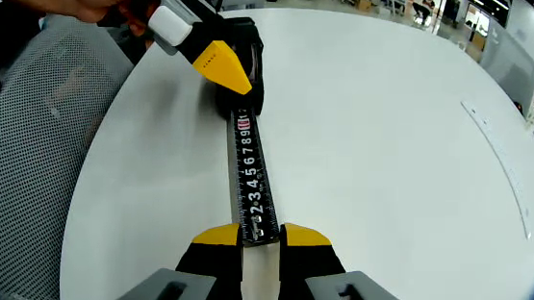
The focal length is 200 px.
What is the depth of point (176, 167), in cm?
16.3
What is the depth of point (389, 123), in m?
0.20
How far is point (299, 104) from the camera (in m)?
0.22
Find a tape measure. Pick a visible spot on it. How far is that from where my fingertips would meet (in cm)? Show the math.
Where the fingertips would meet: pixel (268, 217), depth ≈ 12.5 cm
Tape measure: pixel (256, 208), depth ≈ 11.7 cm
Ahead = object depth - fingertip depth = 11.7 - 12.5 = -0.8 cm
Right of the fingertips ≈ -0.8 cm
Down from the fingertips ≈ -1.0 cm
Distance = √(ahead² + right² + down²) = √((-0.8)² + (-0.8)² + (-1.0)²) = 1.5 cm
